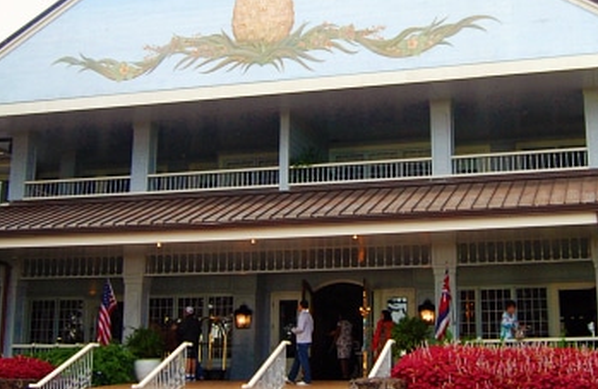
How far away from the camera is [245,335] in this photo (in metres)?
24.7

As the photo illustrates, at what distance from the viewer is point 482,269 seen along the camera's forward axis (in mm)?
23290

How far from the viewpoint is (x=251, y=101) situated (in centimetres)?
2313

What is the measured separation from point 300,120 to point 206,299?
5.23 m

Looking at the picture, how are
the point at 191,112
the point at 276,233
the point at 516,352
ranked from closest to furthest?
the point at 516,352 → the point at 276,233 → the point at 191,112

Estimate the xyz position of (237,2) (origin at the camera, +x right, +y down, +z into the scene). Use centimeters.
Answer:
(-146, -456, 2330)

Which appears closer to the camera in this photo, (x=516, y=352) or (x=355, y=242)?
(x=516, y=352)

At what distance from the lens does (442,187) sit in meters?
21.5

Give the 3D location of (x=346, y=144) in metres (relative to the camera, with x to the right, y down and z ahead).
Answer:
(1.28, -1.33, 26.31)

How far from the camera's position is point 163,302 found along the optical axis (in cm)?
2606

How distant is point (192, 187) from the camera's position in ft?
84.5

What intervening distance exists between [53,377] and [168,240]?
3746 millimetres

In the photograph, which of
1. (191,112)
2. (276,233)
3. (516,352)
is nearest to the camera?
(516,352)

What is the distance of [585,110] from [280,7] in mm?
7350

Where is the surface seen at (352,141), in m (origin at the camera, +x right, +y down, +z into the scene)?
(1.42, -1.42, 26.18)

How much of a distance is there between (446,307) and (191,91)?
8.00m

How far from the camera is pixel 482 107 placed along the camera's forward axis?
23351 mm

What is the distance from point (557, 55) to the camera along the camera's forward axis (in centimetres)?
2034

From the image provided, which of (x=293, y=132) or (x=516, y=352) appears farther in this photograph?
(x=293, y=132)

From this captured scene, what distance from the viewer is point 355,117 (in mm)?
24357

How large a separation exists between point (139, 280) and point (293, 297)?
3.97 metres

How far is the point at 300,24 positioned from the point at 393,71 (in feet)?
8.69

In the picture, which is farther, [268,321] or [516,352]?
[268,321]
